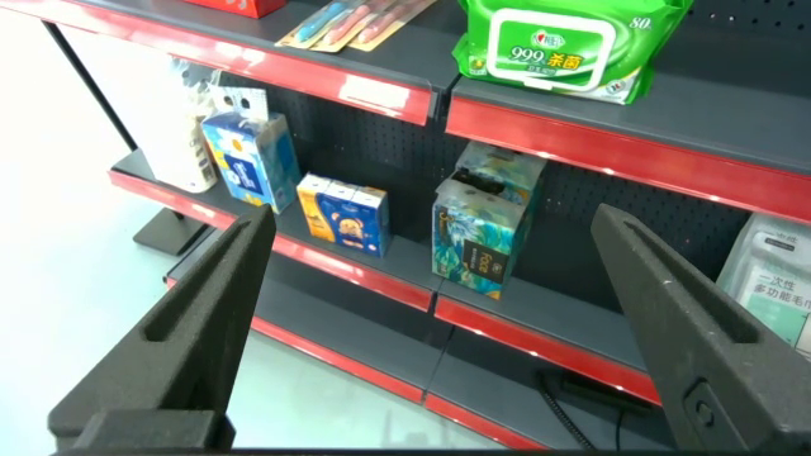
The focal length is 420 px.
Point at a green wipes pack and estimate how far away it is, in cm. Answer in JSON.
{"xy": [564, 46], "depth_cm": 39.2}
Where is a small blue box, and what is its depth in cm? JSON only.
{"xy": [249, 143], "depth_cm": 74.4}
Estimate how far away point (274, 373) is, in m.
1.164
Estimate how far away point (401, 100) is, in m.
0.465
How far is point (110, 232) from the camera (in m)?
1.526
